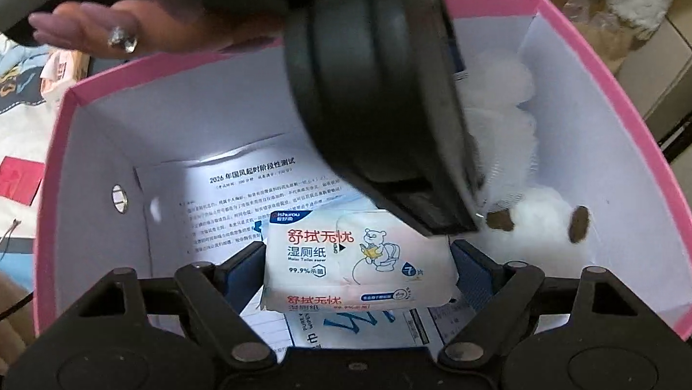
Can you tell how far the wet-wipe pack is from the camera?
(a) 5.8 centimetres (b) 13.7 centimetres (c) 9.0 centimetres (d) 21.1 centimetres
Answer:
(b) 13.7 centimetres
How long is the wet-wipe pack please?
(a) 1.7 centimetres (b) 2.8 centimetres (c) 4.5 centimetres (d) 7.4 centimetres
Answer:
(d) 7.4 centimetres
